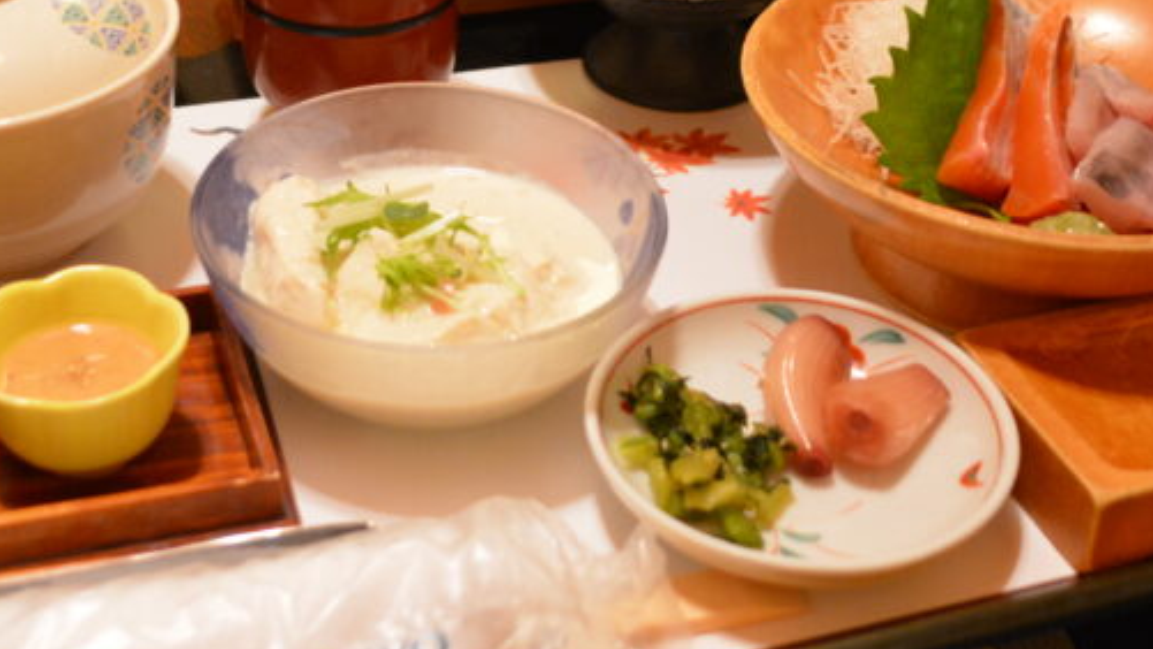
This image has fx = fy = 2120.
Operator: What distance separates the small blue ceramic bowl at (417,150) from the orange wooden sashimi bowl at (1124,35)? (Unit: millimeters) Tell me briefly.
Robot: Estimated: 247 millimeters.
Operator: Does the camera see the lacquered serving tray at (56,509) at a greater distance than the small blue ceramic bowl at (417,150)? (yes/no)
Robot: no
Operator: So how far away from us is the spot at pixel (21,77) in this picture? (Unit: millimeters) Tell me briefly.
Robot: 663 millimeters, roughly.
